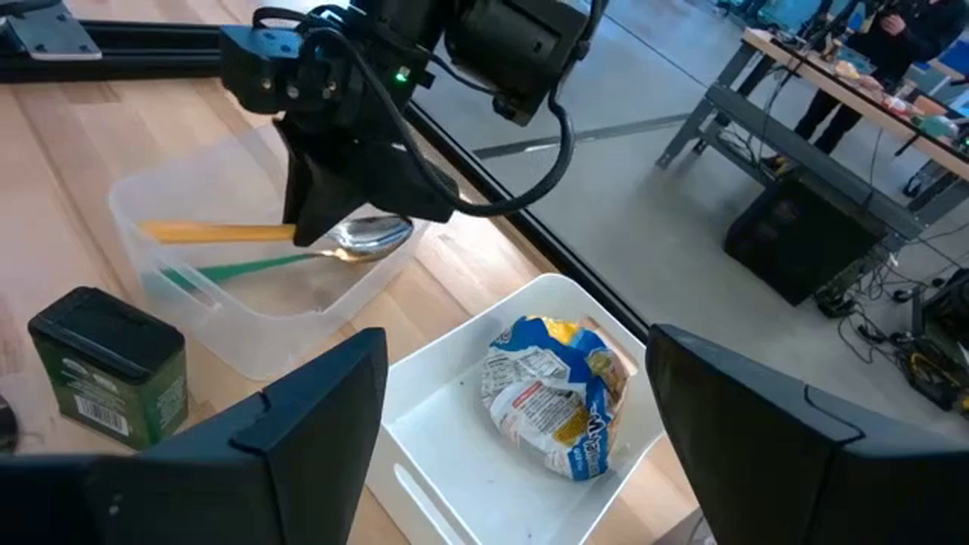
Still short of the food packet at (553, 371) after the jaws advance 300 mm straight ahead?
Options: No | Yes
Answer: No
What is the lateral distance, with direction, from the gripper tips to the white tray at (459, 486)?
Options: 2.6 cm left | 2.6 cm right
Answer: 2.6 cm left
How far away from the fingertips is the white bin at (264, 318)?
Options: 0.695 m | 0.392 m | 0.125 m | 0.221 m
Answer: 0.221 m
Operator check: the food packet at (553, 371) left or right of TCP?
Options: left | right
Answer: right
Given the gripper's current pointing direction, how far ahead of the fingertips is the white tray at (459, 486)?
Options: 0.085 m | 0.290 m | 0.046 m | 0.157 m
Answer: 0.157 m
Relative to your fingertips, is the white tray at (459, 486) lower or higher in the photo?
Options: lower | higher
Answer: lower
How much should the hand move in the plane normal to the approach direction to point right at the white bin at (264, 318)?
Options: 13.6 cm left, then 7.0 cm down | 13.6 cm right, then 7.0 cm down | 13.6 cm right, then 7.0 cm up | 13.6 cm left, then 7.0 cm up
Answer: 13.6 cm left, then 7.0 cm down
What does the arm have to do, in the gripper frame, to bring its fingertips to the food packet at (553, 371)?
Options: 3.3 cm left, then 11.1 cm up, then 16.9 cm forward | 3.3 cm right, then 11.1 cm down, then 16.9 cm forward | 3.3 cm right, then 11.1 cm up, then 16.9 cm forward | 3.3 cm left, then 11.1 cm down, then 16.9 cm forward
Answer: 3.3 cm right, then 11.1 cm down, then 16.9 cm forward
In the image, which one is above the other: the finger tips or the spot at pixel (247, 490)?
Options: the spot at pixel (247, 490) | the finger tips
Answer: the finger tips
